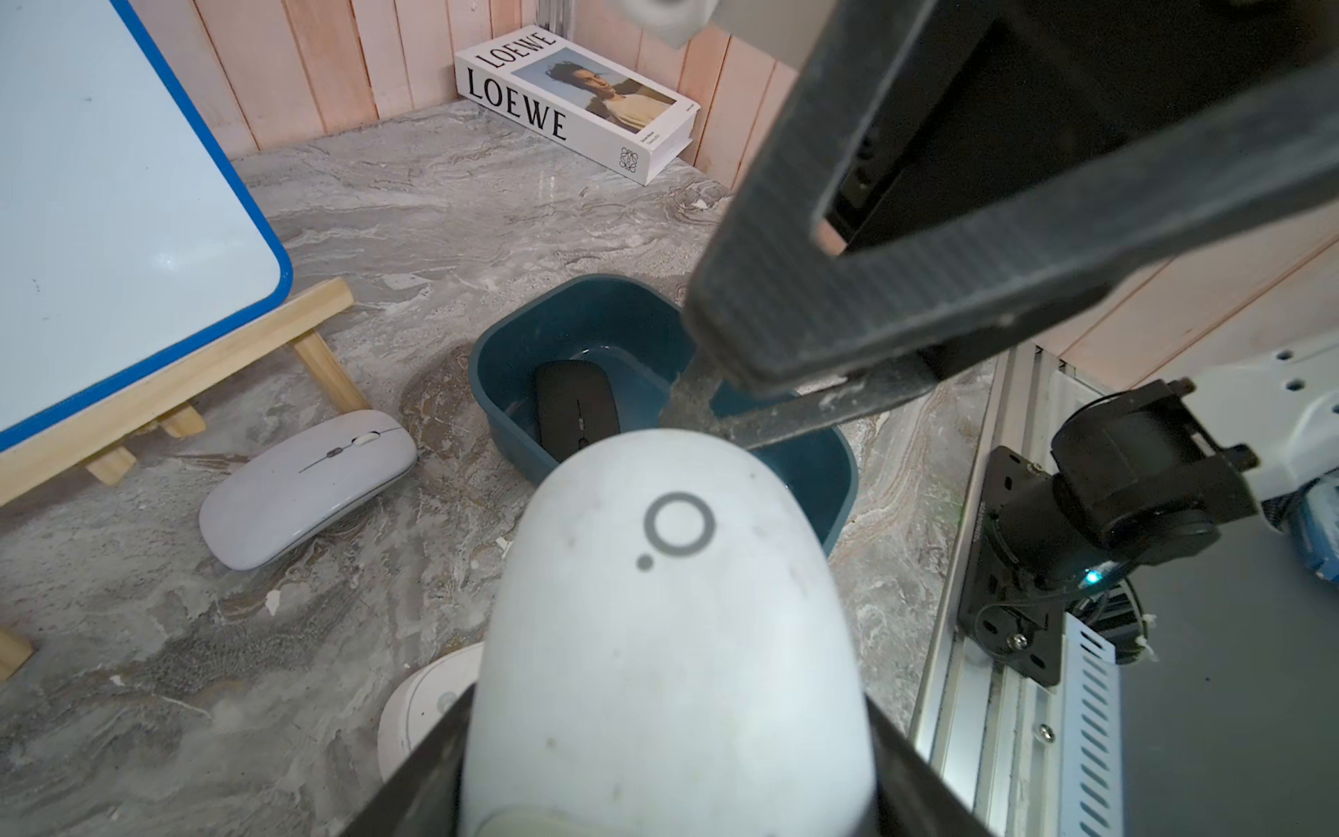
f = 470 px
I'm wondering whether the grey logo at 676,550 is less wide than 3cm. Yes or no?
Yes.
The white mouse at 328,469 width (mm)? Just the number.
56
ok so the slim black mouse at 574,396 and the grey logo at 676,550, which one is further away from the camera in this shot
slim black mouse
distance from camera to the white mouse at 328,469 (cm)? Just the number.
26.6
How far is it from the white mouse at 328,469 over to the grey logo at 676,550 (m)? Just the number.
0.273
